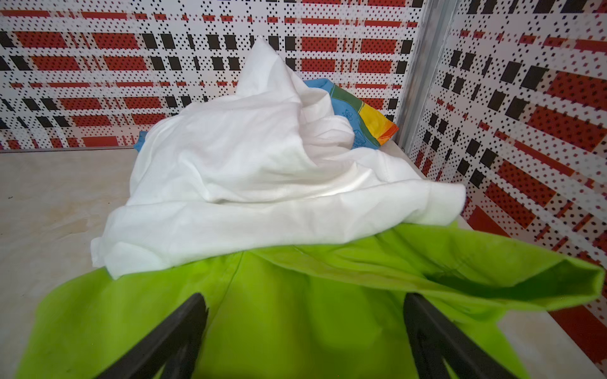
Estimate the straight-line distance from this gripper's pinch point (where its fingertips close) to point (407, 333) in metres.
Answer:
0.05

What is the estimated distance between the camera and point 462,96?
350mm

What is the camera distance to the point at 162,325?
2.96 inches

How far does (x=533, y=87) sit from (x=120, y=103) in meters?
0.67

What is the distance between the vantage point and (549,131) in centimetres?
23.6

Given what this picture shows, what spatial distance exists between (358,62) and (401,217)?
38.8 centimetres

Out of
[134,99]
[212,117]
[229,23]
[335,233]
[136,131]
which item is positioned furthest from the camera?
[136,131]

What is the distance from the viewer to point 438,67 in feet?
1.31

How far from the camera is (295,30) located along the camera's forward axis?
1.274 ft

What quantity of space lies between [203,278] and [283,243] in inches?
1.80

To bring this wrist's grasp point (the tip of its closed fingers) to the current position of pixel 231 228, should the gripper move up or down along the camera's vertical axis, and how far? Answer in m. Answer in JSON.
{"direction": "up", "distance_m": 0.026}

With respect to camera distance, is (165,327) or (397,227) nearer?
(165,327)

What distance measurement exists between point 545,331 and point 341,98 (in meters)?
0.34

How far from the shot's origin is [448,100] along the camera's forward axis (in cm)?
38.2

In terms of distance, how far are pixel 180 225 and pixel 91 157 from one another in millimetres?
418

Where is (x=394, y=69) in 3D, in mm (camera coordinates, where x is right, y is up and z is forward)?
(178, 221, 435)

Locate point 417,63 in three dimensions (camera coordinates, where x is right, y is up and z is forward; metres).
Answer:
(0.215, 0.223, 0.414)

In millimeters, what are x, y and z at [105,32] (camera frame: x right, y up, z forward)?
(-346, 244, 363)

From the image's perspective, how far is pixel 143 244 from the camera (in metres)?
0.13

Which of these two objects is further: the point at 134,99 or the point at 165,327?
the point at 134,99

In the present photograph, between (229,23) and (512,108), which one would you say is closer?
(512,108)

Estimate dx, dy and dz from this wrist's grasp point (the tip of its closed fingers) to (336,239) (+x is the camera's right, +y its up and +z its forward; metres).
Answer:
(0.019, 0.019, 0.037)

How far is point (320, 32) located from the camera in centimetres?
39.2

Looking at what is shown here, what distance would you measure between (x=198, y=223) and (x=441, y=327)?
128 mm

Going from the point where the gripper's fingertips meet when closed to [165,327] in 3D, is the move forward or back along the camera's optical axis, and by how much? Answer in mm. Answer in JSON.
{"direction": "back", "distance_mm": 20}

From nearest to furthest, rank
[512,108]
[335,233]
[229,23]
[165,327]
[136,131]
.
[165,327] → [335,233] → [512,108] → [229,23] → [136,131]

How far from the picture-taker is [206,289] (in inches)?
4.27
